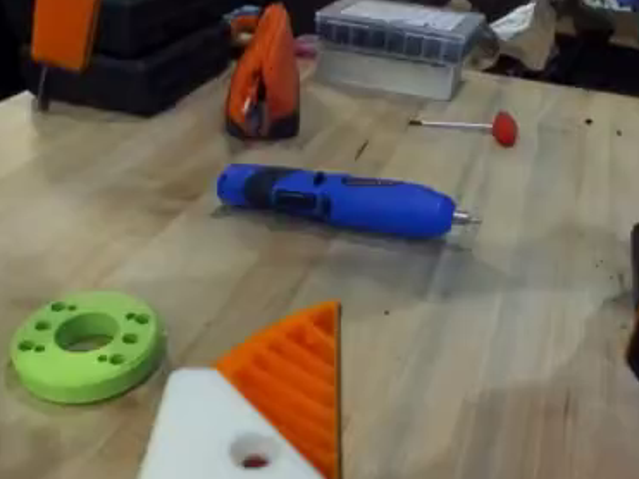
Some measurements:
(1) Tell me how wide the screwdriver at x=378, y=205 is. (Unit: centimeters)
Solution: Side to side, the width of the screwdriver at x=378, y=205 is about 4.1 cm.
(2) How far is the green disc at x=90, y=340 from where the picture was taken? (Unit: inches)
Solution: The range from the camera to the green disc at x=90, y=340 is 16.2 in.
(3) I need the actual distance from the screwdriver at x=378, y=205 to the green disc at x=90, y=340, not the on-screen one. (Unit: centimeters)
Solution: The distance of the screwdriver at x=378, y=205 from the green disc at x=90, y=340 is about 24.4 cm.
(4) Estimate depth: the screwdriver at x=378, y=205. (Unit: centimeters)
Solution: Seen from the camera, the screwdriver at x=378, y=205 lies at a depth of 51.3 cm.
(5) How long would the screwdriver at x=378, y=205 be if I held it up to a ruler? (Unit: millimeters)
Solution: Lengthwise, the screwdriver at x=378, y=205 comes in at around 234 mm.
